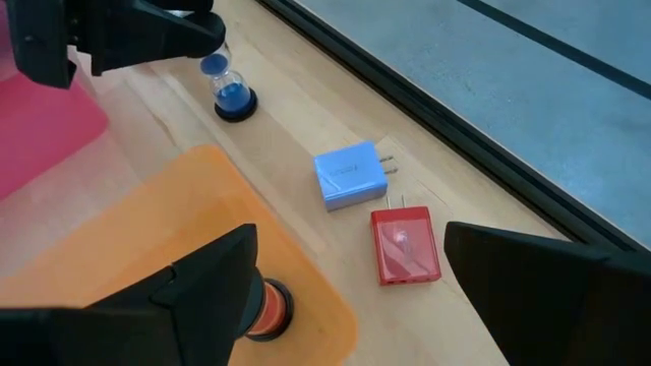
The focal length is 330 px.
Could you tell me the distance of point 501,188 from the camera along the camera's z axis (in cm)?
29.0

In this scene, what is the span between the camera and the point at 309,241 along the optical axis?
0.286 m

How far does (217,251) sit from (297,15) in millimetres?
375

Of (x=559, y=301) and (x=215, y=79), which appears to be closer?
(x=559, y=301)

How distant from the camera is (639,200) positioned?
43.32 inches

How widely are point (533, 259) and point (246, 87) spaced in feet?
1.072

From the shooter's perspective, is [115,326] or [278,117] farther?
[278,117]

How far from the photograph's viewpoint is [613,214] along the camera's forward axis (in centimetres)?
108.9

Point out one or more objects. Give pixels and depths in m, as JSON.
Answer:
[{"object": "lavender plug block", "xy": [351, 176], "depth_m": 0.280}, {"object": "blue sand timer", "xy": [226, 87], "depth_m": 0.328}]

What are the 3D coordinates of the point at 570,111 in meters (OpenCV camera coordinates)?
(0.960, -0.275, 1.273)

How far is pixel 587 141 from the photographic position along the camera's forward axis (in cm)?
121.1

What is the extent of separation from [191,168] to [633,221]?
54.12 inches

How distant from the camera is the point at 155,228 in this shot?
0.998 feet

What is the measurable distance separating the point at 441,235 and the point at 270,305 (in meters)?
0.152

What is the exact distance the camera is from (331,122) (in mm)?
338

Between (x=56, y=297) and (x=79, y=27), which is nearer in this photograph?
(x=79, y=27)

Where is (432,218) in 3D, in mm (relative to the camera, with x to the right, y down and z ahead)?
(95, 31, 285)

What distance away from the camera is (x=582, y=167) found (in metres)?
1.170
